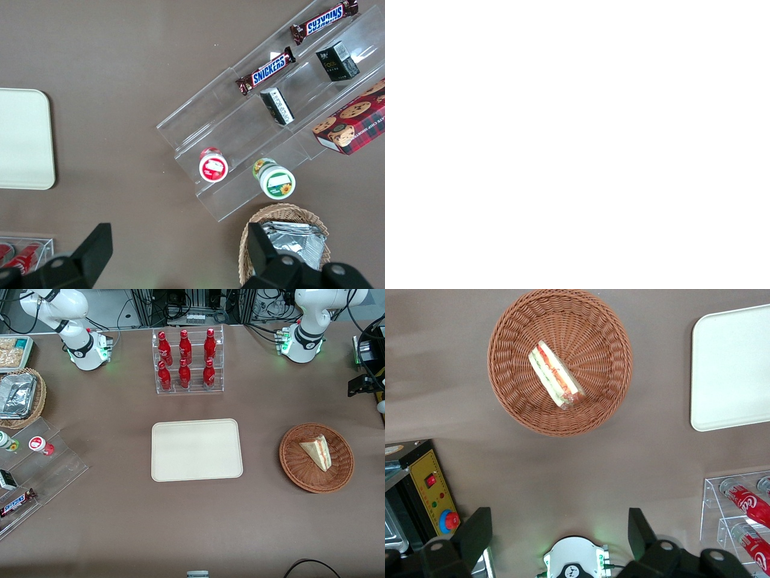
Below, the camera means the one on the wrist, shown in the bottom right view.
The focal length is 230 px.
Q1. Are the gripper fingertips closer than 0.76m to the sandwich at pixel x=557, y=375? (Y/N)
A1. Y

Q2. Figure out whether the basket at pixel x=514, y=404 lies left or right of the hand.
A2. left

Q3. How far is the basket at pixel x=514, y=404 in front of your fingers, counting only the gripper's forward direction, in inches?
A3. 14.3

